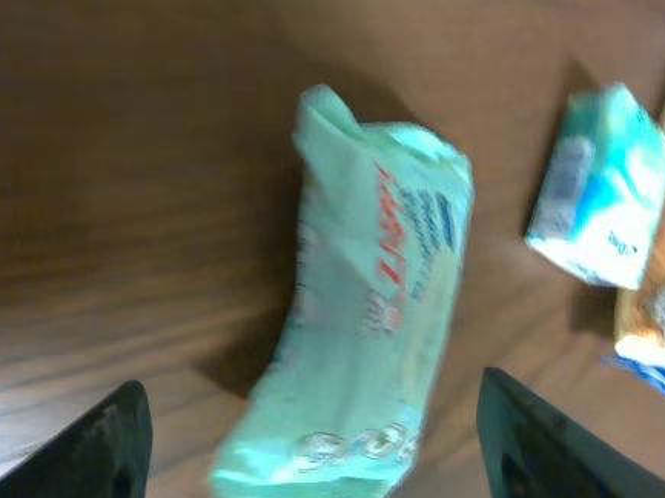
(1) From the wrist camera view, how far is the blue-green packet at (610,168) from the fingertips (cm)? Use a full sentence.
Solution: The blue-green packet at (610,168) is located 17.9 centimeters from the end effector's fingertips.
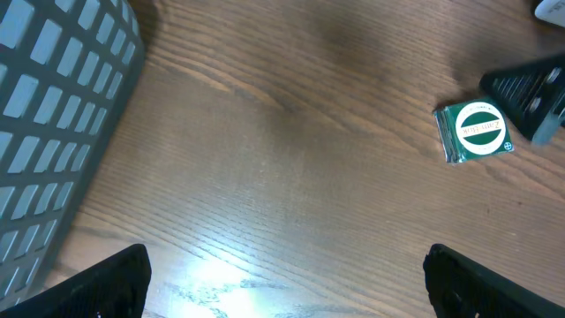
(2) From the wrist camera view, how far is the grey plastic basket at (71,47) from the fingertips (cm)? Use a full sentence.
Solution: The grey plastic basket is located 20.8 centimeters from the end effector's fingertips.
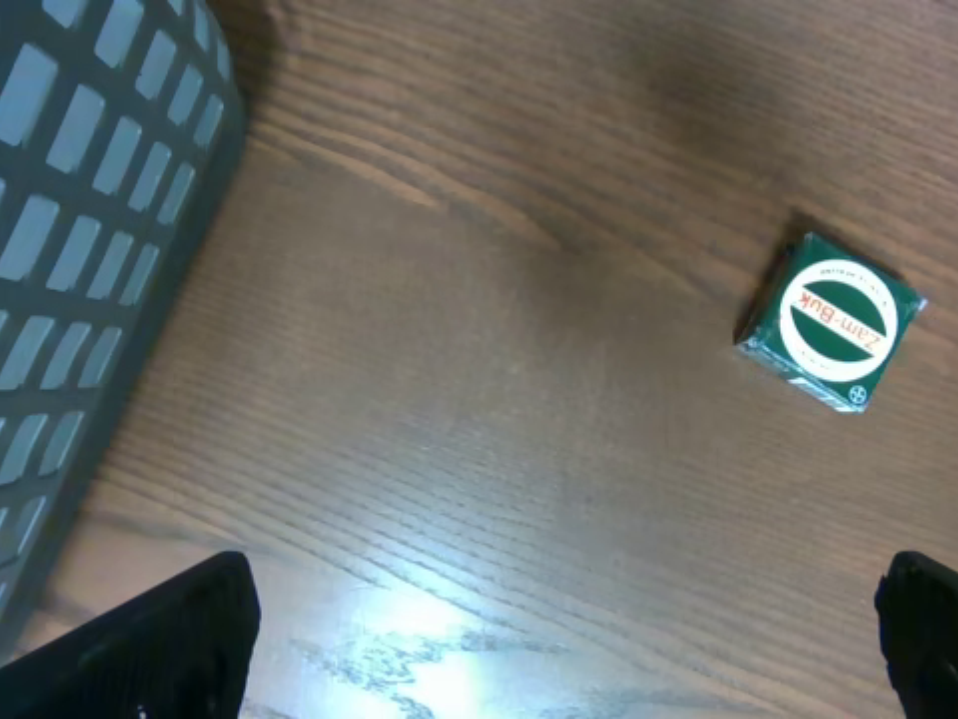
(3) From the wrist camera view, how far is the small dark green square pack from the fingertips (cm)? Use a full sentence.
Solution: The small dark green square pack is located 24.7 centimeters from the end effector's fingertips.
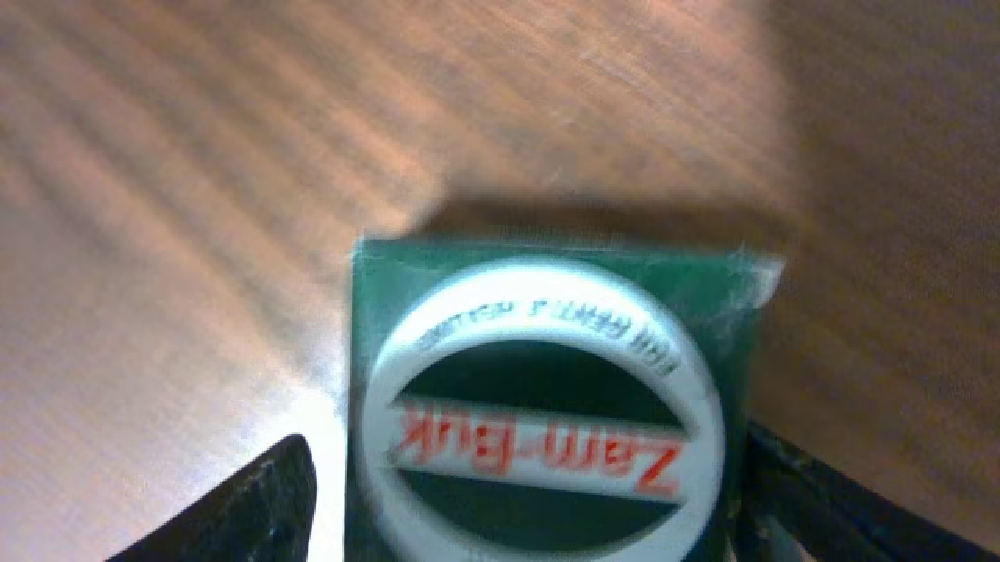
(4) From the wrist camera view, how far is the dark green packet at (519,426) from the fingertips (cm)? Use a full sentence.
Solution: The dark green packet is located 2.2 centimeters from the end effector's fingertips.
